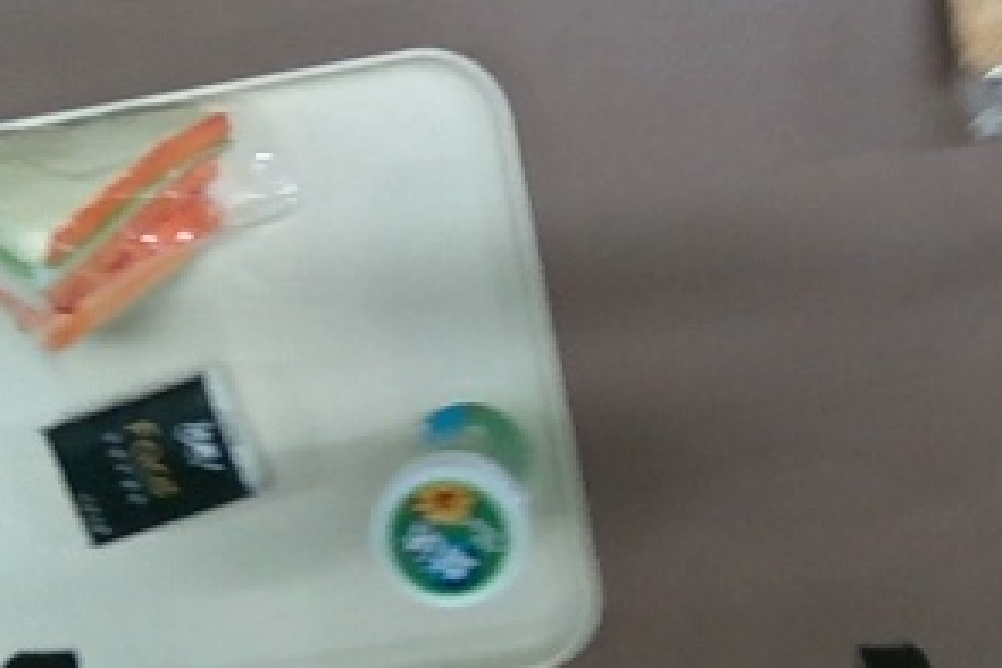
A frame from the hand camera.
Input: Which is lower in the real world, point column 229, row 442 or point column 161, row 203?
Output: Point column 229, row 442
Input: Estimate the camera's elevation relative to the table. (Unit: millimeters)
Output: 529 mm
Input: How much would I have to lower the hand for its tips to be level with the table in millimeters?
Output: 384 mm
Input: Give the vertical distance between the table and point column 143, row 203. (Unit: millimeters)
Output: 58 mm
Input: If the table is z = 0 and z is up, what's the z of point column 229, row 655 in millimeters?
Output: 0 mm
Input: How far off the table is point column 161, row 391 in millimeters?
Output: 24 mm
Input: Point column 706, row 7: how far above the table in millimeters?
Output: 0 mm
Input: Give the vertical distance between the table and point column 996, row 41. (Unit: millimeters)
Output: 42 mm
